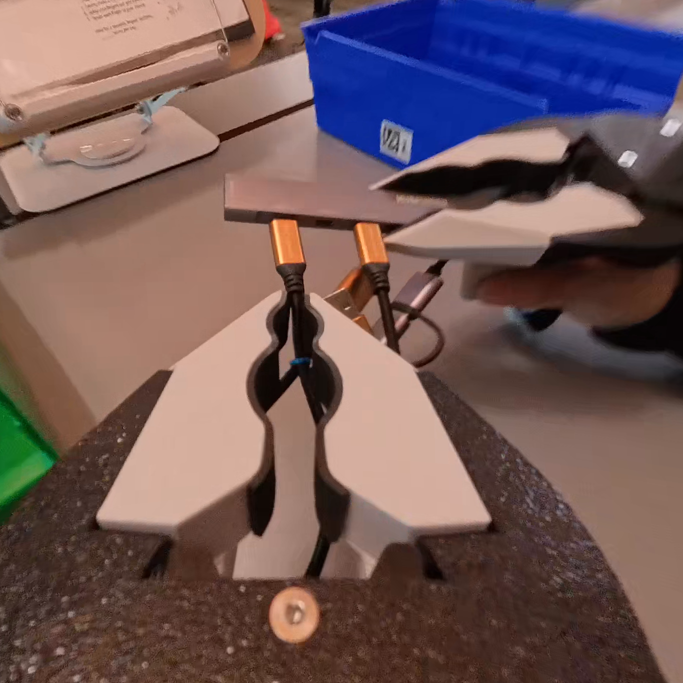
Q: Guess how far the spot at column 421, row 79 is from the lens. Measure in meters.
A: It's 0.342 meters away.
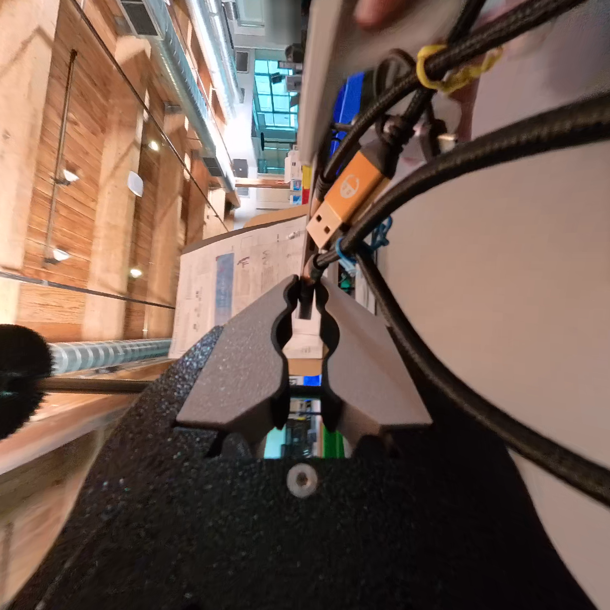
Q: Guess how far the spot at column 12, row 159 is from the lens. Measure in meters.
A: It's 1.993 meters away.
